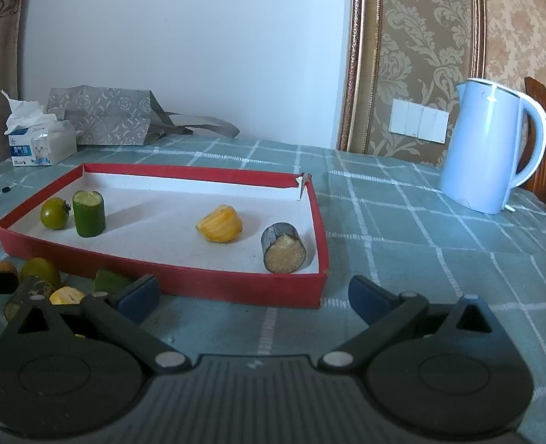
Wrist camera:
How do pixel [282, 15] and pixel [308, 230] compare, which is closer to the camera?
=> I'd say pixel [308, 230].
I want the depth gap: how far behind pixel [169, 291] is pixel [457, 291] (centimetres)?
=> 3.6 cm, approximately.
Given pixel [139, 210] and pixel [234, 294], return the one closer to the camera.
=> Going with pixel [234, 294].
What distance separates pixel [213, 215] from the camera (centimetres)?
=> Pixel [213, 215] sits about 27.1 cm away.
Report the point-to-point distance between pixel [169, 291] and pixel [234, 294]. Use centimetres.
=> It's about 4.9 cm.
I want to know how far pixel [282, 15] is from pixel [139, 210]. Use centimetres.
=> I'd say 67.1 cm.
what is distance between pixel [457, 291] and pixel [213, 215]
Use centimetres.
=> roughly 25.5 cm
